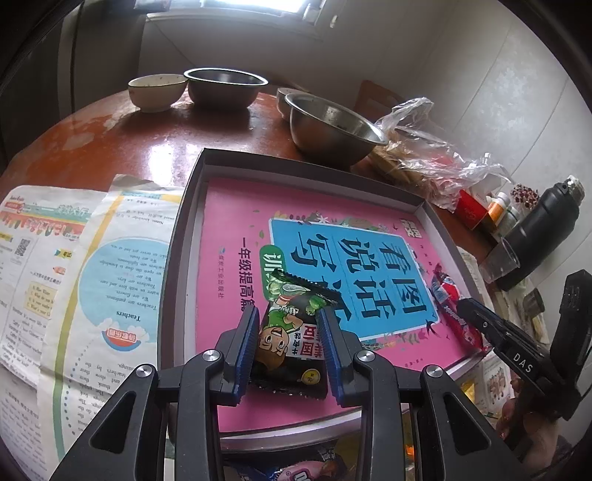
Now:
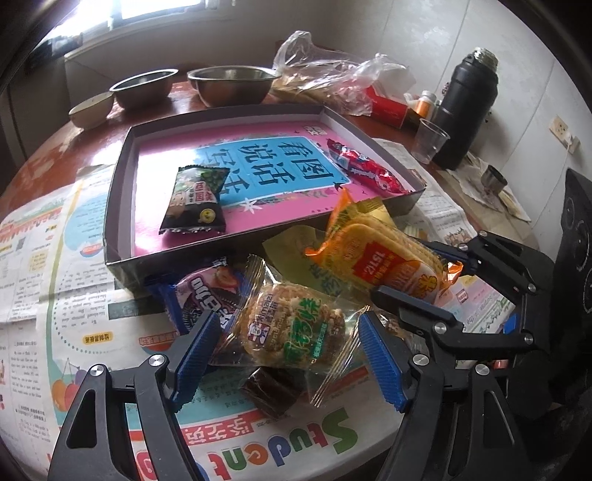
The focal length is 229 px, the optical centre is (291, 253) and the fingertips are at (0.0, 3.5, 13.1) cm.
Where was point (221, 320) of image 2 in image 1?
out of view
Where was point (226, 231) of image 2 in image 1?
[326, 400]
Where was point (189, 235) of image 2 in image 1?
[281, 398]
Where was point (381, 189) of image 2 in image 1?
[466, 341]
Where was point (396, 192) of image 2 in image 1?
[476, 348]
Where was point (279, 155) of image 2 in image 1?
[381, 267]
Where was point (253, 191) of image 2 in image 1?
[355, 327]
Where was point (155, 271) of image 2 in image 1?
[243, 453]
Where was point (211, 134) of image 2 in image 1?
[303, 198]
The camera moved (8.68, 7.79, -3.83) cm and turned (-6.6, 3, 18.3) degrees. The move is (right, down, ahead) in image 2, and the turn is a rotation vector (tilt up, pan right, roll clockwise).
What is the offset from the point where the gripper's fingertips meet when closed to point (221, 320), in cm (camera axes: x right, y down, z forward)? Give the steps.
Same point in image 1: out of view, so can't triangulate
Estimated depth ≈ 12.2 cm
Right of the camera ≈ -4.0 cm
Down from the camera ≈ 3.8 cm
Offset = (right, down, depth) - fingertips = (-4.0, 3.8, 12.2) - (0.0, 3.5, 13.1) = (-4.0, 0.3, -0.9) cm
Between the fingers? maybe
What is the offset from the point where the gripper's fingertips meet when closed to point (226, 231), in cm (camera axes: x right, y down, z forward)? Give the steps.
Same point in image 1: (326, 400)
Lens distortion: noticeable, but triangulation still works here
Corrected for the turn = (326, 400) rotated by (6.6, -3, -18.3) degrees = (349, 349)
Shift in x = 349 - 226 = 123 px
Pixels from centre = 349 - 291 = 58 px
Depth = (focal length · move right - pixels from centre · move ahead) / shift = (229 · 8.68 - 58 · (-3.83)) / 123 = (1987.72 - (-222.14)) / 123 = 2209.86 / 123 = 18.0 cm
Right of the camera ≈ -5.3 cm
Down from the camera ≈ -1.8 cm
Offset = (right, down, depth) - fingertips = (-5.3, -1.8, 18.0) - (0.0, 3.5, 13.1) = (-5.3, -5.3, 4.9) cm
Between the fingers? no
